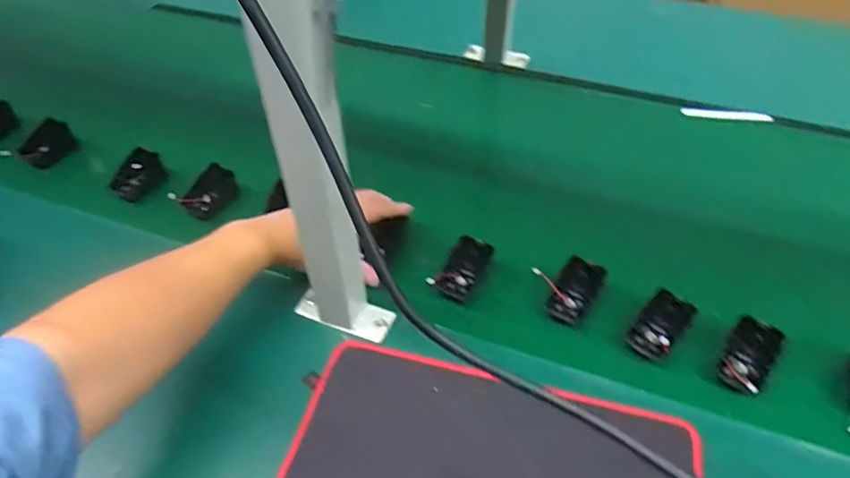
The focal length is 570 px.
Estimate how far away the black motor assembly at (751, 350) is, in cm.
53.4
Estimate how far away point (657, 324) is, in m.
0.54
